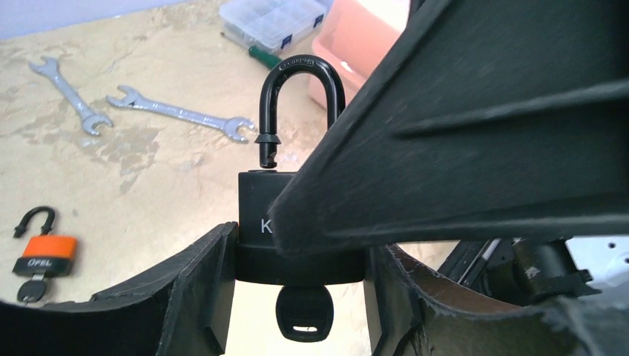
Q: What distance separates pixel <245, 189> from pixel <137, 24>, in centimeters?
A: around 61.4 centimeters
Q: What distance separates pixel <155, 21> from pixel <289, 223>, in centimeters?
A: around 67.8 centimeters
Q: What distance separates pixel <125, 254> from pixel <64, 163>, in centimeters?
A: around 15.6 centimeters
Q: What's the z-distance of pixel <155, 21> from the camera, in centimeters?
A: around 59.7 centimeters
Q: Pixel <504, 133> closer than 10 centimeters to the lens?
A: yes
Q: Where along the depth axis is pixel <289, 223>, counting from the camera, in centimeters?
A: around 7.7 centimeters
